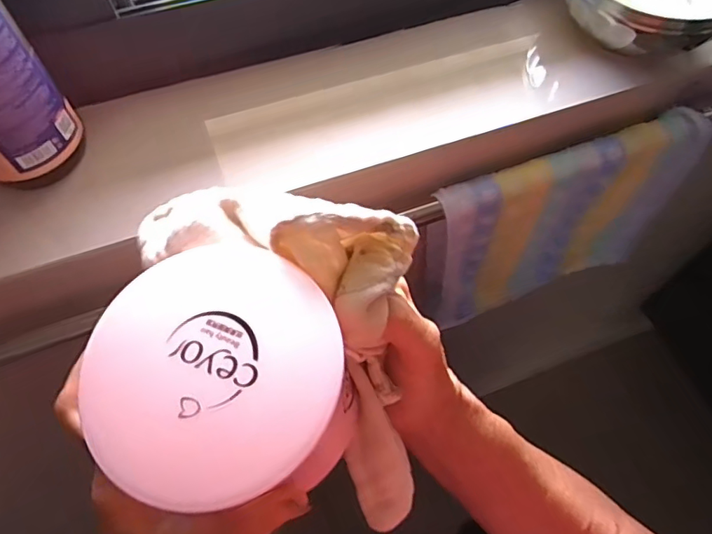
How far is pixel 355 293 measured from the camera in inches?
9.00

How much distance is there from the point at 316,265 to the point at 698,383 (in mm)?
1103

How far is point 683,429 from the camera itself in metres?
1.13

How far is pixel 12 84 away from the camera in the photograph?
289mm

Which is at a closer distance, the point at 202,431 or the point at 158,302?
the point at 202,431

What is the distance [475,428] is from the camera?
0.998ft

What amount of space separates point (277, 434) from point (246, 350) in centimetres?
3.4

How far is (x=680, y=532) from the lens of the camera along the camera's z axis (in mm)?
1230

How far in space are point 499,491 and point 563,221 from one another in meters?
0.26

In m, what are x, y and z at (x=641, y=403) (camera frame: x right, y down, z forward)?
(0.656, 0.311, 1.216)

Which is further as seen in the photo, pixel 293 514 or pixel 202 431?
pixel 293 514

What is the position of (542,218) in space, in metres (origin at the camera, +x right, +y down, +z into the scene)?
(0.162, -0.042, 0.453)

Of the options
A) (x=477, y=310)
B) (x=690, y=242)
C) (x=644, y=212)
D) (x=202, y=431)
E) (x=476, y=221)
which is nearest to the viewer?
(x=202, y=431)

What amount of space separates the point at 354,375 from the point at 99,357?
11.4 cm

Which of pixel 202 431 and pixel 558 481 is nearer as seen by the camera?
pixel 202 431

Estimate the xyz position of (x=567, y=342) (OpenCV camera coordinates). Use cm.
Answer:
(52.5, 18.5, 130.9)

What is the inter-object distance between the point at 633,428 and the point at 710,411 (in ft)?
0.80

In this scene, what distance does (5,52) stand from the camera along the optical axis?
278 mm

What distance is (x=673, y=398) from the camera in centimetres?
112.9

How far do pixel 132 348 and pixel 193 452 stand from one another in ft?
0.16

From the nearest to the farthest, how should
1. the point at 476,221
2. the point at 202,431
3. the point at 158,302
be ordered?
the point at 202,431
the point at 158,302
the point at 476,221

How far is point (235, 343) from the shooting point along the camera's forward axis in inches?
8.32

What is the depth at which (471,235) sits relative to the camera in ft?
1.40
